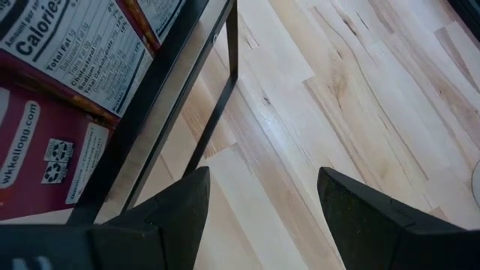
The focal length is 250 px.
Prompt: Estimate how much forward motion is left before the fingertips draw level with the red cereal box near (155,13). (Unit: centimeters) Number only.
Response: 3.8

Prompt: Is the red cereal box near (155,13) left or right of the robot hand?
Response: left

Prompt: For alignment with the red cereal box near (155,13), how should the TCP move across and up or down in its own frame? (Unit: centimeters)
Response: left by 5.4, then up by 7.0

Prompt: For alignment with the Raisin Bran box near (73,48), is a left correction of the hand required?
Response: yep

